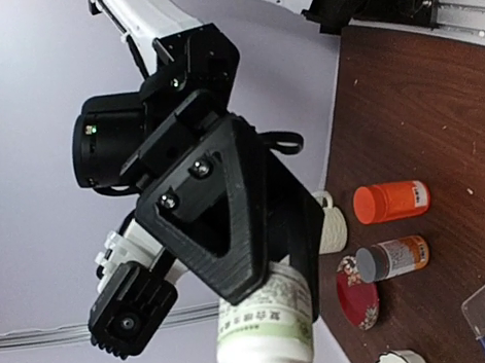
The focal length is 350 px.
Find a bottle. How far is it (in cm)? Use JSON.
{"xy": [267, 346], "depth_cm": 9.1}
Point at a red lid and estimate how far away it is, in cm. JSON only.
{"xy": [357, 292], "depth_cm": 68.9}
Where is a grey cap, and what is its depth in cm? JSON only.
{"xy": [367, 264], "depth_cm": 46.8}
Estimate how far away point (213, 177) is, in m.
0.144
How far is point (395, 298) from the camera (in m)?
0.577
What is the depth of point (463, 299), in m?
0.423
